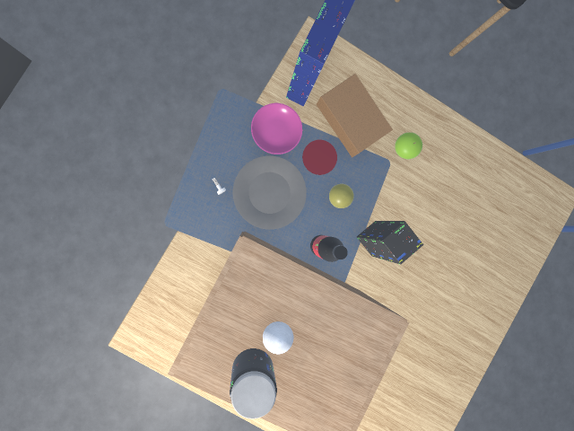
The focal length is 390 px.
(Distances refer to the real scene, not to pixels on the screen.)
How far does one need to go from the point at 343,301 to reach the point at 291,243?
0.337 m

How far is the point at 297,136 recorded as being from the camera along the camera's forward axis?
3.427ft

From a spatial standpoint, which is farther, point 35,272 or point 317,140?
point 35,272

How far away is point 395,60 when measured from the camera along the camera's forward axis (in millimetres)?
1898

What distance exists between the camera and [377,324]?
752 millimetres

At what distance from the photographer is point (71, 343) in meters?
1.730

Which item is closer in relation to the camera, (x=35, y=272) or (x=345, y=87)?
(x=345, y=87)

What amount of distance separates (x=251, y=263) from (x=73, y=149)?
1407 millimetres

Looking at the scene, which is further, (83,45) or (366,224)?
(83,45)

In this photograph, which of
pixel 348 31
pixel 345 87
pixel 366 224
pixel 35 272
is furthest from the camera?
pixel 348 31

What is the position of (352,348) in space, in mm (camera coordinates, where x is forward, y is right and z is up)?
(746, 128, -258)

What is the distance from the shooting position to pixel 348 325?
746 millimetres

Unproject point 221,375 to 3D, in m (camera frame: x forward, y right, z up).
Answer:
(0.721, -0.122, -0.299)

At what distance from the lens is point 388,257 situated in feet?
3.015

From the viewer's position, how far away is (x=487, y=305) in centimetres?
111.3

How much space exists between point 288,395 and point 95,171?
4.740 feet

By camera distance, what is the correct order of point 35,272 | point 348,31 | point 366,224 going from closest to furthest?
point 366,224
point 35,272
point 348,31

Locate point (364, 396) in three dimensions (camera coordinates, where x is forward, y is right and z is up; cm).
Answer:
(74.7, 15.0, -35.0)

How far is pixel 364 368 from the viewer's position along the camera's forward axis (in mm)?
748

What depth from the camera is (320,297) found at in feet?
2.432

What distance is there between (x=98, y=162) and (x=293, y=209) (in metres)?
1.147

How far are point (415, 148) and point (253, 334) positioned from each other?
0.648m

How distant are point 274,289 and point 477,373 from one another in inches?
29.54
